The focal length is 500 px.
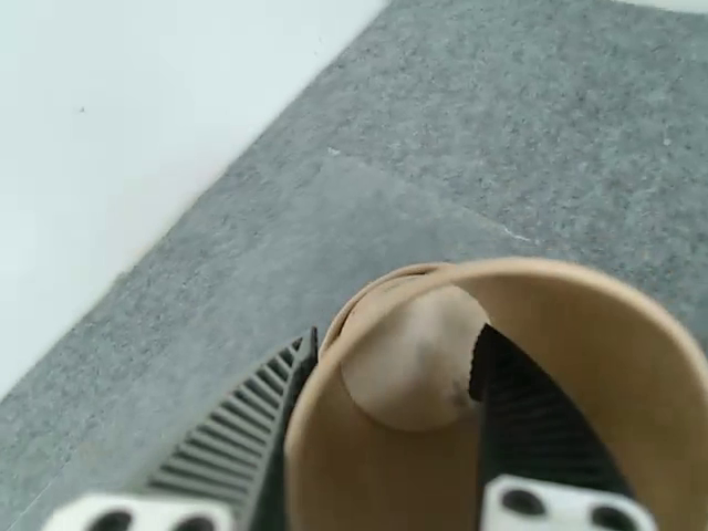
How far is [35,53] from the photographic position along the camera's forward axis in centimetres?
33.8

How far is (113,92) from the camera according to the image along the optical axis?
38.9 cm

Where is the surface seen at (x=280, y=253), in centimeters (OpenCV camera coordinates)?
(-6.0, -1.1, 41.9)

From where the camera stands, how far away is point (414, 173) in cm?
43.3

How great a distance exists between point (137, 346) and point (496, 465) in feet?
1.220

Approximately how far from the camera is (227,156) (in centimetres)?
50.0

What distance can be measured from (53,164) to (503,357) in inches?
14.94

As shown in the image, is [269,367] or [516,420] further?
[269,367]

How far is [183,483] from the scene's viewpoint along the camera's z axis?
0.081 m

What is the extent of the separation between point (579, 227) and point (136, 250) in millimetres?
376

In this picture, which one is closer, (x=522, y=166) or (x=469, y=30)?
(x=522, y=166)

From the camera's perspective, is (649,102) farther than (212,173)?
No

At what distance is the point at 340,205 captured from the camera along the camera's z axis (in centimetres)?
43.4

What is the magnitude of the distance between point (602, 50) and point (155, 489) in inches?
20.49

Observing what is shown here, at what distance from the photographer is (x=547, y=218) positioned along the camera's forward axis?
37.8cm

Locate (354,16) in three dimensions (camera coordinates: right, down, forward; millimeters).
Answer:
(3, -284, 567)

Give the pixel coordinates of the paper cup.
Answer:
(586,331)

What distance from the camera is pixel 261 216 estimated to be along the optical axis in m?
0.448
